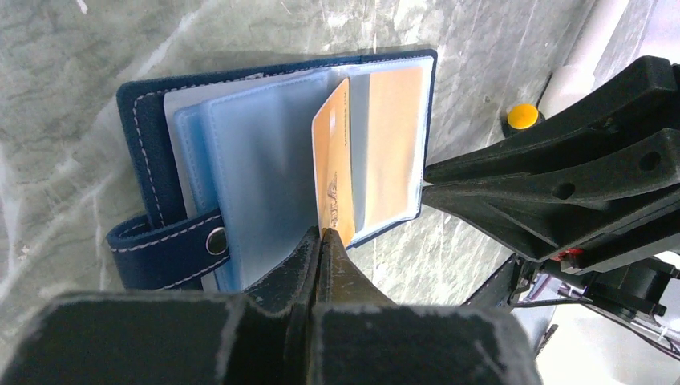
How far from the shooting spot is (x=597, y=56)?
0.978 ft

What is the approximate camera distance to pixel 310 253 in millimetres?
110

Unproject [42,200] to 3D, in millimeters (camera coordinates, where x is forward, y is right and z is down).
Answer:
(97, -85, 2)

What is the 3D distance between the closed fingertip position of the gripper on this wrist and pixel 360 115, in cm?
5.8

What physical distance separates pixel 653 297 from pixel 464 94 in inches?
14.90

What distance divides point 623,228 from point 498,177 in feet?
0.190

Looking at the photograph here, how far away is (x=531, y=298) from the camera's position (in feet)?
1.849

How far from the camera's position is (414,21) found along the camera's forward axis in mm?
174

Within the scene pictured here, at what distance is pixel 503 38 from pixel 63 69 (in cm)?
25.0

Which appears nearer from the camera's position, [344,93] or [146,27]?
[146,27]

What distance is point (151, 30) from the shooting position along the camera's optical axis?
10.1 centimetres

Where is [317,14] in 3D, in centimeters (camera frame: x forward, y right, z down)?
(13.6, -0.9, -7.1)

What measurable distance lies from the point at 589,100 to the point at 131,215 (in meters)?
0.202

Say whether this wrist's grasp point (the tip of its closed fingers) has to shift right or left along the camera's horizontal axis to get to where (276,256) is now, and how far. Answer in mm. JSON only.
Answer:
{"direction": "left", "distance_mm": 19}

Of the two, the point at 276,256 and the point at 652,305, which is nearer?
the point at 276,256

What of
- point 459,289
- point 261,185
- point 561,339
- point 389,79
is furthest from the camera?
point 561,339

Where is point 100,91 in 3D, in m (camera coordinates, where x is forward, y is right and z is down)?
(0.098, -0.068, -0.029)

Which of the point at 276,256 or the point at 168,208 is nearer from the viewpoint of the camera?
the point at 168,208

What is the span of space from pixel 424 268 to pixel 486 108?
0.432 ft

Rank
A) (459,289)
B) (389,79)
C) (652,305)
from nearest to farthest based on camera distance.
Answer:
(389,79)
(459,289)
(652,305)

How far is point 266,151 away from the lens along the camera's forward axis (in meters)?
0.124

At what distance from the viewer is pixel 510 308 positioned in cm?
50.4

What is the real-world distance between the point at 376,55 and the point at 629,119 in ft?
0.381

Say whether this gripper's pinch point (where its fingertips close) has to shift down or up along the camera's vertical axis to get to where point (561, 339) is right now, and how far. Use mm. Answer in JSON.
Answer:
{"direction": "down", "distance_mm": 381}

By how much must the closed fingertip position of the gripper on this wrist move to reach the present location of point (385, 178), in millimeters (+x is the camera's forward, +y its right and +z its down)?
(41, 31, -26)

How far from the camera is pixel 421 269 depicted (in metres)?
0.276

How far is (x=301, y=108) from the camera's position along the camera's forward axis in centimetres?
13.1
